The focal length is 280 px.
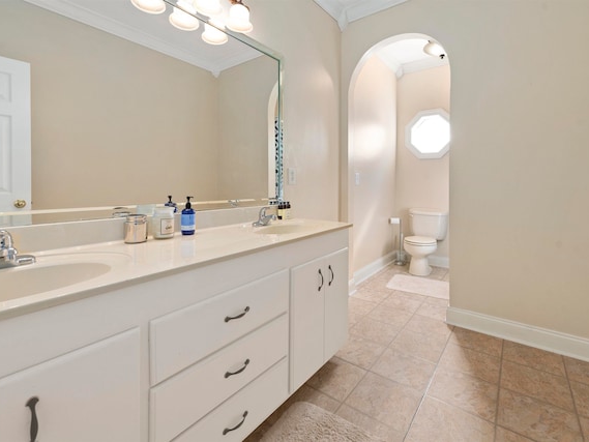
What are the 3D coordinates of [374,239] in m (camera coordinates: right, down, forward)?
(0.95, 0.22, 3.24)

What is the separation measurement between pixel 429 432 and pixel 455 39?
241 centimetres

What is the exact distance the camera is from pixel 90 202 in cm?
111

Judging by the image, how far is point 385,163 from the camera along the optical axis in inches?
134

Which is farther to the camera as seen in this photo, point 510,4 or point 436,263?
point 436,263

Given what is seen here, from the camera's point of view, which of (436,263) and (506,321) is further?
(436,263)

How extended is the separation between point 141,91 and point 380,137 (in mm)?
2650

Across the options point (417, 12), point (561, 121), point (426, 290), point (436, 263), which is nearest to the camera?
point (561, 121)

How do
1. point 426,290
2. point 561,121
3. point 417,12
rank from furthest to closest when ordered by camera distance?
point 426,290 → point 417,12 → point 561,121

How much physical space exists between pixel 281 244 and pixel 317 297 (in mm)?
403

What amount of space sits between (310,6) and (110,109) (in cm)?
180

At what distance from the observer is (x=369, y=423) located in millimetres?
1217

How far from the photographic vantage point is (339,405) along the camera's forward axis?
133cm

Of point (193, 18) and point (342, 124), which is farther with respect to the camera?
point (342, 124)

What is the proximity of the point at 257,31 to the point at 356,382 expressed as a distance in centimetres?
213

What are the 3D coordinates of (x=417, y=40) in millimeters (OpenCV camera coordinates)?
(1299, -1892, 2862)

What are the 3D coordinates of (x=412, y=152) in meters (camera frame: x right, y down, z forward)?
(1.55, -0.89, 3.56)

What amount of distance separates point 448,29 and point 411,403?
2420mm

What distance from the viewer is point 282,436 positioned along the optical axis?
3.82ft

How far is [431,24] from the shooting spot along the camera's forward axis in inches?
80.1

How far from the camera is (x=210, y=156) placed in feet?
4.96

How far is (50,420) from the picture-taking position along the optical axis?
605 mm

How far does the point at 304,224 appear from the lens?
68.1 inches
